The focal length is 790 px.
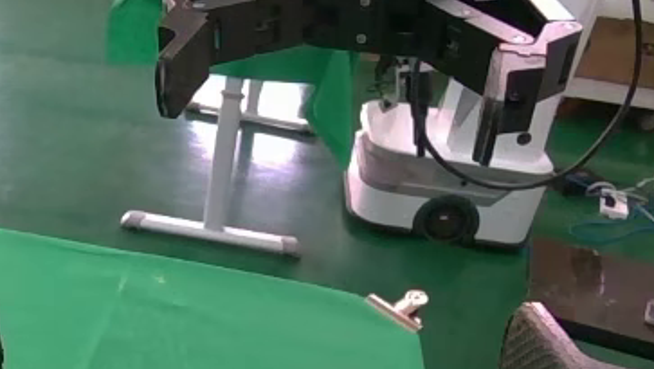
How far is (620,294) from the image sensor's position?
1421mm

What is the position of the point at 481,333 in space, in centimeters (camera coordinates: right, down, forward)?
(41.4, 41.2, 219.3)

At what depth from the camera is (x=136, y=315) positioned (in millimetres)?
820

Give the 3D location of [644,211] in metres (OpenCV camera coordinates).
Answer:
(1.131, 0.112, 3.059)

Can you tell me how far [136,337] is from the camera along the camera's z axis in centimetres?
78.7

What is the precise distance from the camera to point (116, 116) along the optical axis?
2955 millimetres

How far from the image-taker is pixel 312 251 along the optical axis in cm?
241.7

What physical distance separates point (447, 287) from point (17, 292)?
171.1cm

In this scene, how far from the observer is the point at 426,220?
8.312ft

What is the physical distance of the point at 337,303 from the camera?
918mm

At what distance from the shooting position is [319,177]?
9.425 ft

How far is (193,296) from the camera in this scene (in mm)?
872

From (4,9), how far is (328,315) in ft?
11.571

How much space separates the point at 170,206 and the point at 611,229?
1534 mm

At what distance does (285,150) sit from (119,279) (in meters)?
2.172

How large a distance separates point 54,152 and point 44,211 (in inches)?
15.83

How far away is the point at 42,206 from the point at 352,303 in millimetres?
1646

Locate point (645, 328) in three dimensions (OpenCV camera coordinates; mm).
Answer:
(507, 237, 1334)
